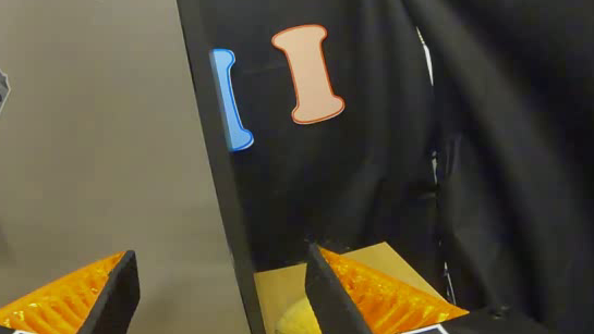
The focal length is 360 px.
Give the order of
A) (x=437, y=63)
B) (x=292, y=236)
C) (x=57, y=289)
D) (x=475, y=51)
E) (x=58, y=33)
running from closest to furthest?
1. (x=57, y=289)
2. (x=58, y=33)
3. (x=475, y=51)
4. (x=437, y=63)
5. (x=292, y=236)

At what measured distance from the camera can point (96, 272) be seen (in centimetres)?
11.8

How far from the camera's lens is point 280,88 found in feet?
3.094

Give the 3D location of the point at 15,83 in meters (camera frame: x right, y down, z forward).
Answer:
(-0.217, -0.067, 0.198)

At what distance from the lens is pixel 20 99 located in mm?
204

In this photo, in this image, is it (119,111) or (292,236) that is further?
(292,236)

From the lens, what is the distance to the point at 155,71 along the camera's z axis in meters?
0.237

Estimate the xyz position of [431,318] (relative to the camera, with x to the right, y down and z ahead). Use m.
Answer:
(0.045, 0.056, 0.097)

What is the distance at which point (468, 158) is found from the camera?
894 millimetres

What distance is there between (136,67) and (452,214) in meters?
0.940

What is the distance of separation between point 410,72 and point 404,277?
0.630 m

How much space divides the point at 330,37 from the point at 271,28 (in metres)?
0.187

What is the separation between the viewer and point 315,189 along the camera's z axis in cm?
104.3

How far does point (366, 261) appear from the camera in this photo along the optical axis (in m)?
0.848

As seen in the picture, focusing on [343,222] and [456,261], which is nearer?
[456,261]

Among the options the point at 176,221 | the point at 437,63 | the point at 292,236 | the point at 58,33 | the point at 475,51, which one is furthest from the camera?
the point at 292,236

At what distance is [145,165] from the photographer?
0.259 metres

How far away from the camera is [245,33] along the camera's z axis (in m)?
0.876

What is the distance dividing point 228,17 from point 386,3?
49.1cm

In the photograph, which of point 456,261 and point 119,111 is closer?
point 119,111

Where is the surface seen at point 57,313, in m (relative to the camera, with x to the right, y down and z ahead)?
(-0.072, 0.059, 0.084)

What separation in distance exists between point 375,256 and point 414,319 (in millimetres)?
822

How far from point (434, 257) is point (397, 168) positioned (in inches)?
13.60
